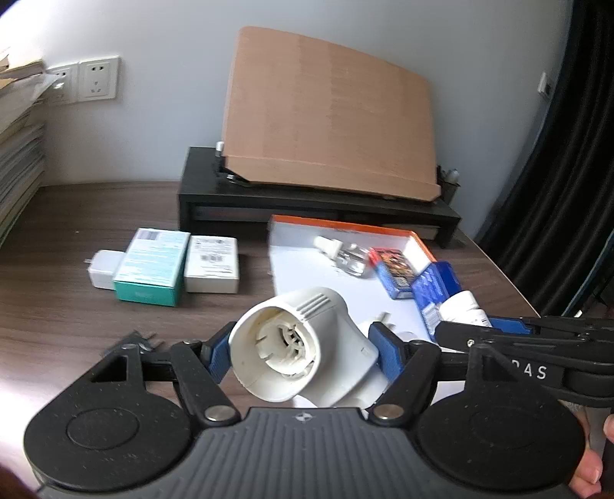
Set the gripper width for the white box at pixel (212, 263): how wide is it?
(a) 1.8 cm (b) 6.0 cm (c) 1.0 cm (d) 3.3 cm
(b) 6.0 cm

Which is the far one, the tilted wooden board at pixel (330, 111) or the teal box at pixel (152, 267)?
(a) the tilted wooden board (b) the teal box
(a) the tilted wooden board

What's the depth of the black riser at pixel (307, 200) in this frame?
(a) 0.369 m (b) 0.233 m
(a) 0.369 m

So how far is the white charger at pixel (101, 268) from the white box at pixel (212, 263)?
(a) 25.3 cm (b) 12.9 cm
(b) 12.9 cm

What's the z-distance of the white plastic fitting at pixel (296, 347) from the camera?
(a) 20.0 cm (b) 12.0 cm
(b) 12.0 cm

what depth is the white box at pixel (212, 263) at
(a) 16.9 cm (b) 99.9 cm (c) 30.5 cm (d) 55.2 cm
(c) 30.5 cm

